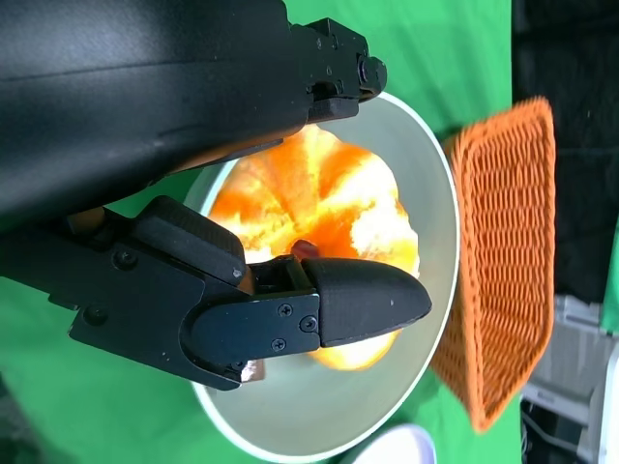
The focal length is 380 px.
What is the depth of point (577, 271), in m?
0.86
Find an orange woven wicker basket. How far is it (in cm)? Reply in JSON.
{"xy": [495, 338], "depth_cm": 45.6}
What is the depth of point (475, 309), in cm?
31.0
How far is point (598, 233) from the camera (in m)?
0.81
